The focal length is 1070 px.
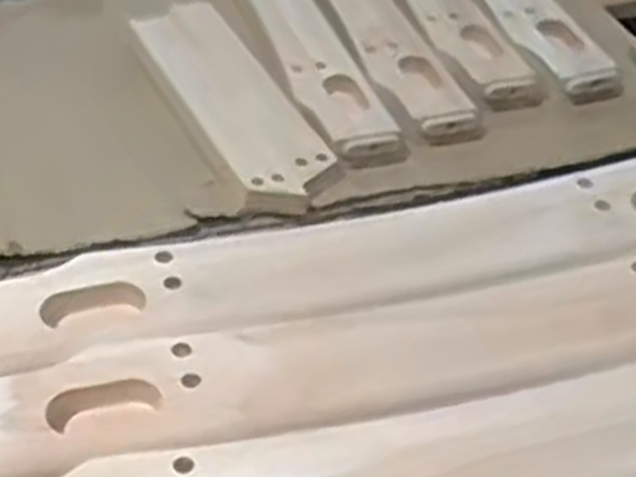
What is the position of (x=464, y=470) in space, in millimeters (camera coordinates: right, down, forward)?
(72, 115, 535)

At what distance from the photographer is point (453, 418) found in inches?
21.53

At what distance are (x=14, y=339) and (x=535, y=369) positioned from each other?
28.3 cm

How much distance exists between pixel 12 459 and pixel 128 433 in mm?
60

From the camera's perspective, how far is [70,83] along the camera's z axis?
3.227ft

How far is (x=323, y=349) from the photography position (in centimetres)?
58.6

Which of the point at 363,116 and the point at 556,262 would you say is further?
the point at 363,116

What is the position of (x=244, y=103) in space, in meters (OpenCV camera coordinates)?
(-0.065, -0.118, 0.944)

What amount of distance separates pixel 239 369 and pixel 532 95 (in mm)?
520

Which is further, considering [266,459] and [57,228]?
[57,228]

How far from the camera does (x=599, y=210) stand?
2.227 ft

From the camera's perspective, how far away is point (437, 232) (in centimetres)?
66.2

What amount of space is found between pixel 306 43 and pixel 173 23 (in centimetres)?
12.9

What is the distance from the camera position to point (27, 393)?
1.765ft

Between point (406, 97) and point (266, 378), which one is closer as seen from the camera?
point (266, 378)

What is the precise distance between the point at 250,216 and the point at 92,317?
27.5cm

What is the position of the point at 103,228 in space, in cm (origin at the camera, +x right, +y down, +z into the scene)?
(-16.8, -0.8, 83.1)

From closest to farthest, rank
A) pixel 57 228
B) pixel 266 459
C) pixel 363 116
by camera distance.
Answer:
pixel 266 459 < pixel 57 228 < pixel 363 116

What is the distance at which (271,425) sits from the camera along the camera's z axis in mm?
548

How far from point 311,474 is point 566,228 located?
0.24 m

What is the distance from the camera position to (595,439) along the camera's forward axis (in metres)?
0.55

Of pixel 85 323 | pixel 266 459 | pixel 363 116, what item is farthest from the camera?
pixel 363 116

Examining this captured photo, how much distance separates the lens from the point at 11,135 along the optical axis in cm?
91.8
